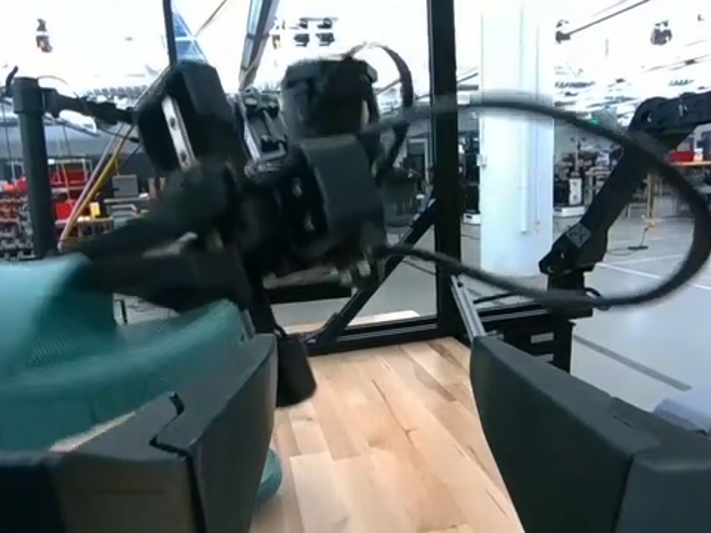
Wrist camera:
What is the distance between the camera and the held slide @ 3,356 (cm)? Tell me briefly.
Answer: Somewhere near 14.0 centimetres.
How far must the arm move sideways so the gripper is aligned with the held slide @ 3,356 (cm)? Tell me briefly.
Answer: For the held slide @ 3,356: 10.7 centimetres left.
